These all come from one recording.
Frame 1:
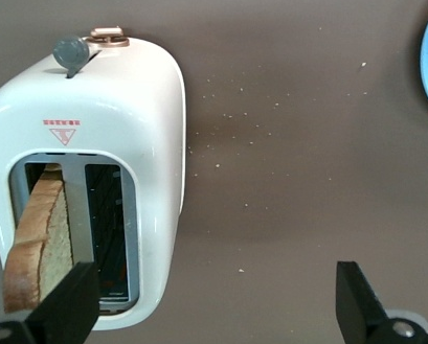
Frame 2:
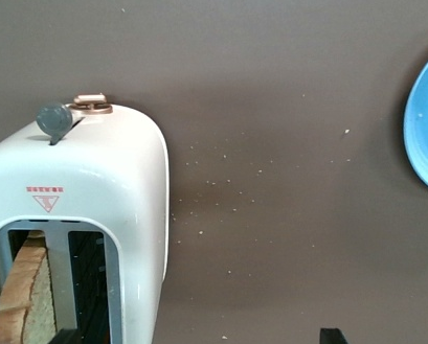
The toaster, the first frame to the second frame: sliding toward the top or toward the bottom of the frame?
toward the bottom
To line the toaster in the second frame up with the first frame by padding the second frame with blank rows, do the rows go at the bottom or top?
bottom
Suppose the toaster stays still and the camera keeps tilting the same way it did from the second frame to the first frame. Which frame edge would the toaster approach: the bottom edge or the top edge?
the top edge
